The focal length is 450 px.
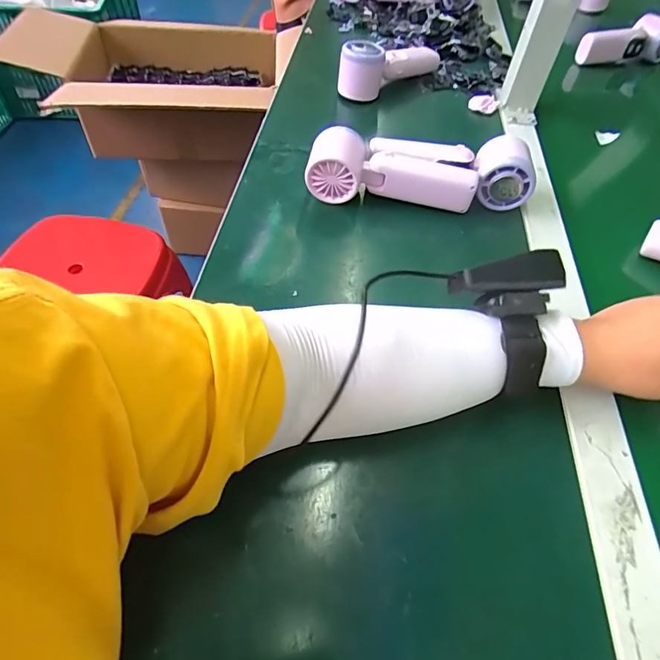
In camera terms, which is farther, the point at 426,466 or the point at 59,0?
the point at 59,0

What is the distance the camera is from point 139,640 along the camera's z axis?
0.236m

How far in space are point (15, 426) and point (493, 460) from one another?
27.2 centimetres

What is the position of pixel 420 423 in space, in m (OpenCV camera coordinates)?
(0.061, 0.063, 0.306)

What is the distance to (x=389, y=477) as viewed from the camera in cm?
29.8

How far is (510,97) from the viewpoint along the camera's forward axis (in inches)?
23.10

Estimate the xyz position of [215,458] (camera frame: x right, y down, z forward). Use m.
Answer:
(-0.054, 0.061, 0.215)

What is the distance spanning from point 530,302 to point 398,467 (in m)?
0.138

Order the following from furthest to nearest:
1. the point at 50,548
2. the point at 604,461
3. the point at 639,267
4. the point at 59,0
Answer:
the point at 59,0, the point at 639,267, the point at 604,461, the point at 50,548

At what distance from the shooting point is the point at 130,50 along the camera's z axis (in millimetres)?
1124

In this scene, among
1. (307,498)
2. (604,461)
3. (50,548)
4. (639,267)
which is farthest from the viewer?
(639,267)

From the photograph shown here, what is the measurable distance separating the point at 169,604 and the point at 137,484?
109 mm

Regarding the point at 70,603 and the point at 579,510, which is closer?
the point at 70,603

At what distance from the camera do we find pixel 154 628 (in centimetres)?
24.0

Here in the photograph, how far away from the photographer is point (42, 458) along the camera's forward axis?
0.149 m

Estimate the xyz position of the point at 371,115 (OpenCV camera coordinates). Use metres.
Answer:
(0.056, -0.284, 0.599)

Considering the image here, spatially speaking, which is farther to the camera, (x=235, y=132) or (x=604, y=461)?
(x=235, y=132)

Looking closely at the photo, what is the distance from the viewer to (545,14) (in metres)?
0.507

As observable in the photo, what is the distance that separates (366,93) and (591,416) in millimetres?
477

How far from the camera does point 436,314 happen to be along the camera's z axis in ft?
1.024

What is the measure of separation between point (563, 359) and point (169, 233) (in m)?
1.380

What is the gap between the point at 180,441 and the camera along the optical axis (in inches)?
7.85

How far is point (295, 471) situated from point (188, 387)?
0.366ft
